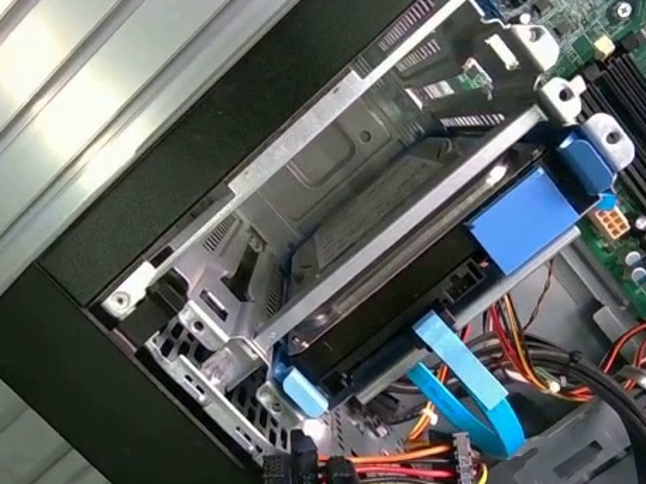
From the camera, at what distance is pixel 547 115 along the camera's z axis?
16.5 cm

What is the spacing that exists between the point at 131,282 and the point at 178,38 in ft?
0.65

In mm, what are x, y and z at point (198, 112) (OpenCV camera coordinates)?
(-32, -33, 142)

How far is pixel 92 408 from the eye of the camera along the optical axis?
0.16m

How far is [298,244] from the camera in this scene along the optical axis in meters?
0.33

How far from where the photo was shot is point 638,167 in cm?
30.6

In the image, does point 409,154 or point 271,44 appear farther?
point 409,154

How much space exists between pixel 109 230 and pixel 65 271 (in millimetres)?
18

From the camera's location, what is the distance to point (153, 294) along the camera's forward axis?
156mm

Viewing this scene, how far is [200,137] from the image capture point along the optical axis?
144 mm

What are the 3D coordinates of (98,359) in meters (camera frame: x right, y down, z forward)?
(-0.065, 0.034, 0.155)

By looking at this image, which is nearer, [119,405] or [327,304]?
[119,405]

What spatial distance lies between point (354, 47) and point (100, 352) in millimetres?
108

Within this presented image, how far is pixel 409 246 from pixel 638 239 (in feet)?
0.67

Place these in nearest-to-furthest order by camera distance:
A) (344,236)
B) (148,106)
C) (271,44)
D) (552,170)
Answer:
1. (271,44)
2. (552,170)
3. (344,236)
4. (148,106)

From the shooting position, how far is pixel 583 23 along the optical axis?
0.30 m

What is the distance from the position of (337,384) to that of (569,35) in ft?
0.74

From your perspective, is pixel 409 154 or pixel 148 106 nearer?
pixel 409 154

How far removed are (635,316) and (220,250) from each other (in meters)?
0.26

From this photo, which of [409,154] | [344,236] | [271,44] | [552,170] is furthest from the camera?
[409,154]

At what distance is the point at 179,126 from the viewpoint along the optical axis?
14.3 centimetres

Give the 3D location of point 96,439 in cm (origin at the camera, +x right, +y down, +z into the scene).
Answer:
(-6.8, 6.0, 16.1)

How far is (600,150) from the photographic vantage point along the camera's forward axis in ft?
0.54
